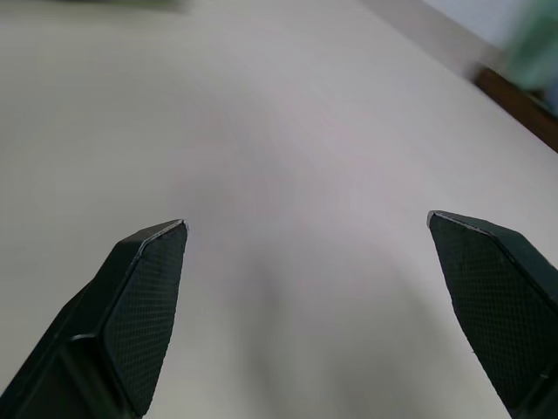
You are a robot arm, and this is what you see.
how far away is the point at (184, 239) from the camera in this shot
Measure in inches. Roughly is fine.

4in from the camera.

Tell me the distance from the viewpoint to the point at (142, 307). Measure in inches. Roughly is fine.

It's roughly 3in from the lens.

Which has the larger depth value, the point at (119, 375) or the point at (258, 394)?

The point at (258, 394) is farther.

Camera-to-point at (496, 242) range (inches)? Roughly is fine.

Maybe 3in.

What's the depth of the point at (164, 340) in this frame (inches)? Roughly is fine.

I'd say 3in.

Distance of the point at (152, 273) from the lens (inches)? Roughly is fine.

That's 3in.

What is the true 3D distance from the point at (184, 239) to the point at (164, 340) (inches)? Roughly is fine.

Close to 1in.

